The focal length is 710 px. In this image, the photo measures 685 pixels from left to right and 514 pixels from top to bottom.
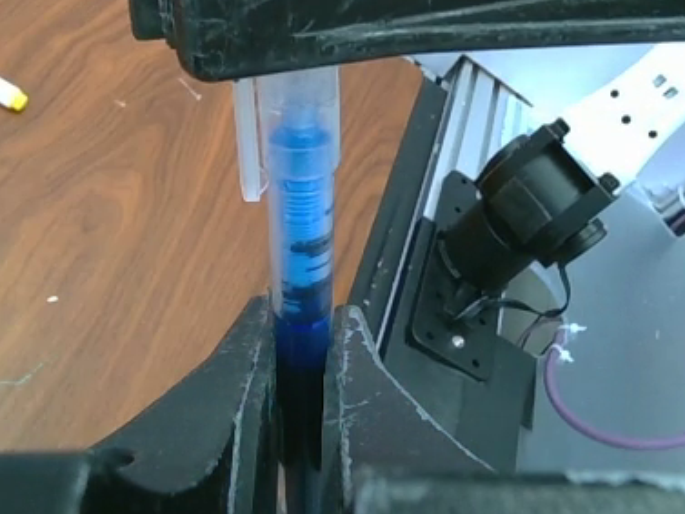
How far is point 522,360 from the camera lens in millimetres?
552

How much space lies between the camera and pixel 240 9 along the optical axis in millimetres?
78

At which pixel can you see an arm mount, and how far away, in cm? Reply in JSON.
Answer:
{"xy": [535, 213], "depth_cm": 46.9}

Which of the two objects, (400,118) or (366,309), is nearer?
(366,309)

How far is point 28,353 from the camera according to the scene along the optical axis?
1.215 feet

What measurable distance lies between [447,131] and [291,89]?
0.607m

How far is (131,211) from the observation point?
449 mm

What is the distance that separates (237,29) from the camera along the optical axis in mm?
79

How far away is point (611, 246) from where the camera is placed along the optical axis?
27.95 inches

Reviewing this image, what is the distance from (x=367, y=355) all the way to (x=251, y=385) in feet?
0.073

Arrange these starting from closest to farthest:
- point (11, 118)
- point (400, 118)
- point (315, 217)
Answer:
point (315, 217), point (11, 118), point (400, 118)

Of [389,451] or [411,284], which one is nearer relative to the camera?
[389,451]

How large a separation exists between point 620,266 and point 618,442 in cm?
21.5

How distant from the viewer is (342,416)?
92mm

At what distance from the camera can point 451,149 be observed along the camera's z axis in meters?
0.670

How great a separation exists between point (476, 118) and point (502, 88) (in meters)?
0.091

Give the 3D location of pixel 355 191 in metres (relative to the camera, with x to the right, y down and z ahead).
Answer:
(0.010, -0.053, 0.572)

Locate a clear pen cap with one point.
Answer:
(266, 131)

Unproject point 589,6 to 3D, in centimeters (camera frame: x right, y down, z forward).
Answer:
(3.5, -3.5, 9.6)

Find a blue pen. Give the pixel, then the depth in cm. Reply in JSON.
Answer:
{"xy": [302, 235], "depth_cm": 10.5}
